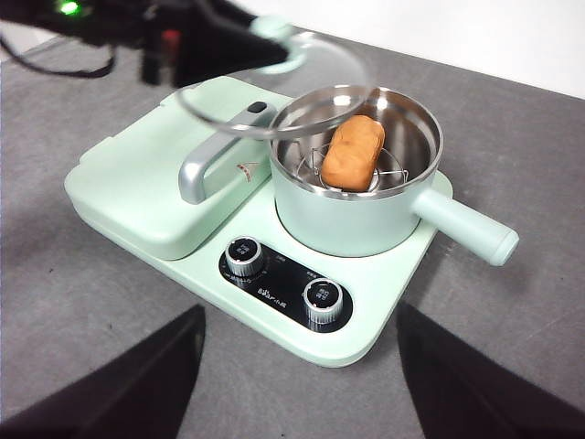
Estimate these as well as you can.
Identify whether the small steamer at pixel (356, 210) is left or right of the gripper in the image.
right
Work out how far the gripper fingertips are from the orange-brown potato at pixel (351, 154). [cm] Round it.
26
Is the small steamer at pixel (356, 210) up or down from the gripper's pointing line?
down
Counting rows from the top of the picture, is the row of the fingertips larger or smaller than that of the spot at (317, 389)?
smaller
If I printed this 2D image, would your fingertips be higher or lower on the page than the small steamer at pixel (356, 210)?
lower
